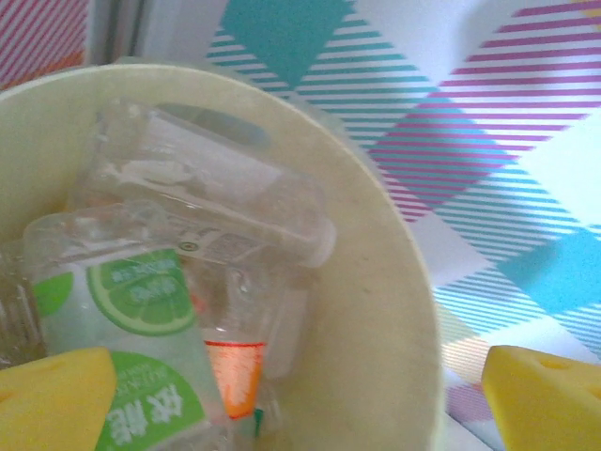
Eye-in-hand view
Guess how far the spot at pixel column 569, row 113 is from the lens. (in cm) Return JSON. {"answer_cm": 25.8}
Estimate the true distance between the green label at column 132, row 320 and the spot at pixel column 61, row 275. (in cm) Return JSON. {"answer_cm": 3.3}
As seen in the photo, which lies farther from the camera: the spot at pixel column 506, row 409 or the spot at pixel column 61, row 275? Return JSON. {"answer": "spot at pixel column 61, row 275"}
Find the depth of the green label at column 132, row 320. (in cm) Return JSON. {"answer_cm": 14.3}
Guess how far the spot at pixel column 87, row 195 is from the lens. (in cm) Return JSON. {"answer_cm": 17.8}
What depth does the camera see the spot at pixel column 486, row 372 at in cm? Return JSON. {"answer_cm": 9.3}
